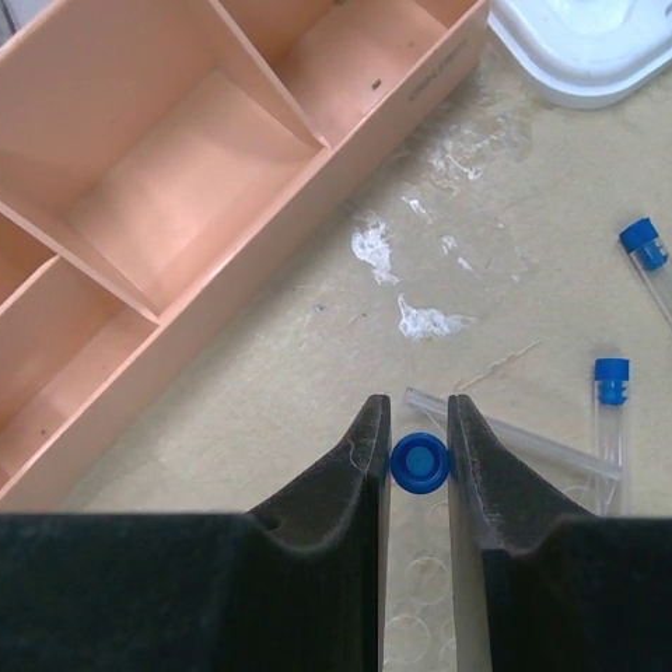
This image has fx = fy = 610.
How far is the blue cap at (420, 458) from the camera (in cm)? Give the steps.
Actual size ≈ 1.2 cm
Edge pixels: (420, 433), (420, 494)
Size in the image = 494 - 433 = 61 px
Distance from the camera = focal length × actual size / size in the image = 610 × 1.2 / 61 = 12.0 cm
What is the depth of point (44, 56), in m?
0.160
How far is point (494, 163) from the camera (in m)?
0.245
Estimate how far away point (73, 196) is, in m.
0.205
